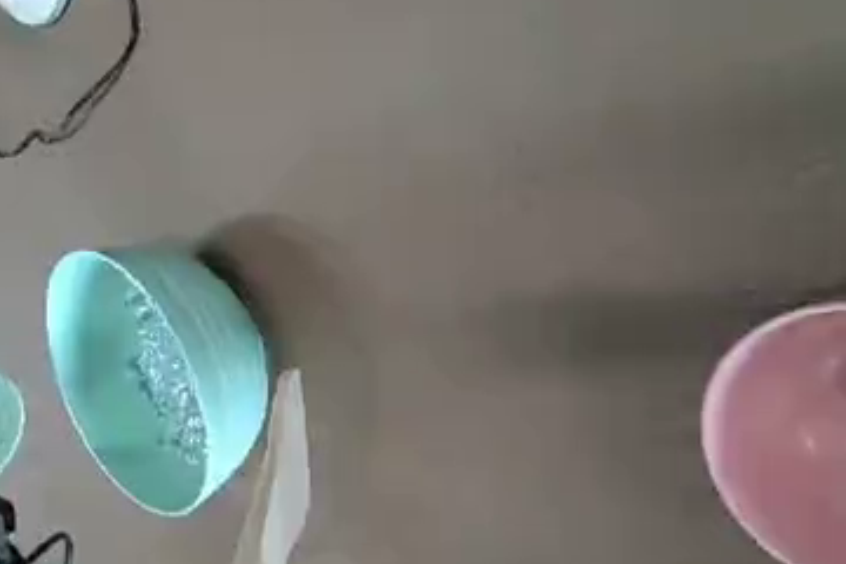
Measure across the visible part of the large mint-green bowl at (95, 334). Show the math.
Physical size ≈ 19.4 cm
Edges: (157, 250), (157, 511)
Size in the image = 511 - 250 = 261 px
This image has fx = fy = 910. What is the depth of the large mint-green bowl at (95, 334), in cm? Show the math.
Distance from the camera = focal length * physical size / size in the image = 910 * 19.4 / 261 = 67.6 cm
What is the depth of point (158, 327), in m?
0.69
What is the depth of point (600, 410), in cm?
47.1
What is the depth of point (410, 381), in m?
0.57
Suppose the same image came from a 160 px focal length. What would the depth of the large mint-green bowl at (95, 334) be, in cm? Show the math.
Distance from the camera = focal length * physical size / size in the image = 160 * 19.4 / 261 = 11.9 cm
